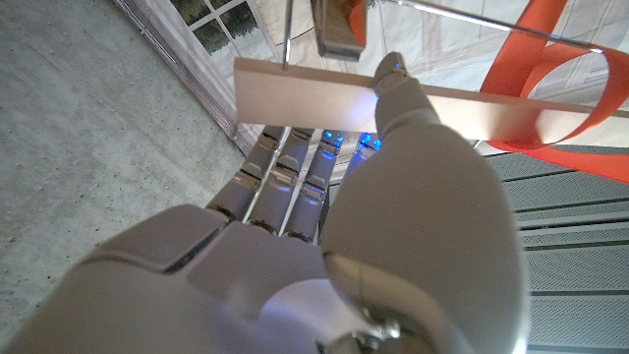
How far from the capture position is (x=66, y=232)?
15.89 inches

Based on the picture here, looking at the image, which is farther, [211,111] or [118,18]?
[211,111]

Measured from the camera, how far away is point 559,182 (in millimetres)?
1157

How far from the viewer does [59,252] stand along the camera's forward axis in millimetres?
392

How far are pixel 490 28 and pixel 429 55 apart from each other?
0.118 meters

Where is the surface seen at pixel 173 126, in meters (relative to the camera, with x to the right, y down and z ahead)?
(-0.427, -0.158, 0.643)

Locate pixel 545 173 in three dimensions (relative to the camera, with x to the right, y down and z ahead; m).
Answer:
(1.241, -0.056, 1.193)

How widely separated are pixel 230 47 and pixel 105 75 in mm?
285

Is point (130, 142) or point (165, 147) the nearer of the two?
point (130, 142)

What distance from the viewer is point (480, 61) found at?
51.6 cm

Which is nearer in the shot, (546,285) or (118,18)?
(118,18)

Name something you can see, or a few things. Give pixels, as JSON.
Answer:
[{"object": "flat wooden bar", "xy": [324, 93]}]

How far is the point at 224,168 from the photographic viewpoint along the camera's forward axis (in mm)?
816

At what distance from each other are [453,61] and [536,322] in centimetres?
117.8

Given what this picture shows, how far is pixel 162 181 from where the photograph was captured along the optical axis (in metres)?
0.590

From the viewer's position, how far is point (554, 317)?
3.211ft

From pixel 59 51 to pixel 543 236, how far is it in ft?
6.089

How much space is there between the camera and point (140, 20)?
520mm
